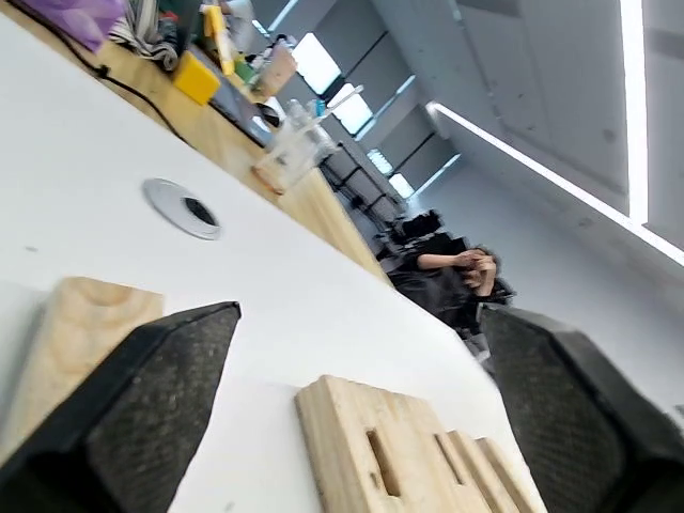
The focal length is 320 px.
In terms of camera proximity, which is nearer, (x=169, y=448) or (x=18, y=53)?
(x=169, y=448)

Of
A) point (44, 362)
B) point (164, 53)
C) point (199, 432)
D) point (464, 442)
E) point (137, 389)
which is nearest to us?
point (137, 389)

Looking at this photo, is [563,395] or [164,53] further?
[164,53]

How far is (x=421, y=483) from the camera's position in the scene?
203mm

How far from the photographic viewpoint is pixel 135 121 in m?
0.305

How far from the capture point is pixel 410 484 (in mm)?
195

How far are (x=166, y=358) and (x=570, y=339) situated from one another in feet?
0.258

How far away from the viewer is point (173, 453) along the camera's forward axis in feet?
0.218

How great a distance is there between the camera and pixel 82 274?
0.161 m

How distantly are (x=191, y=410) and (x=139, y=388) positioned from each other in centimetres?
2.1

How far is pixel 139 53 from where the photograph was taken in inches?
18.92

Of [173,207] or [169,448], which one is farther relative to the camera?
[173,207]

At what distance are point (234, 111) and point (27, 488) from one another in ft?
2.507

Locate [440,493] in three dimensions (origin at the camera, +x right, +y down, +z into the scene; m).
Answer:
(0.058, 0.139, 0.213)

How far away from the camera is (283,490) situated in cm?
16.5

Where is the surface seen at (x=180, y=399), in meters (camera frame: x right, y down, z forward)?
(-0.036, 0.025, 0.068)

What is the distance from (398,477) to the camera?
0.190 metres

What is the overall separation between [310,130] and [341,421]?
46.5 cm

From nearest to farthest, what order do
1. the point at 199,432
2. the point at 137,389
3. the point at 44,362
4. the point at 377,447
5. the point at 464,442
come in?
the point at 137,389, the point at 199,432, the point at 44,362, the point at 377,447, the point at 464,442

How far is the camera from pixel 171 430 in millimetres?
65

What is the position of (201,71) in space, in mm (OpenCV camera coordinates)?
(-244, -341, 526)

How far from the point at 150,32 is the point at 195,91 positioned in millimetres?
105

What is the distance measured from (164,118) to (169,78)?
6.93 inches
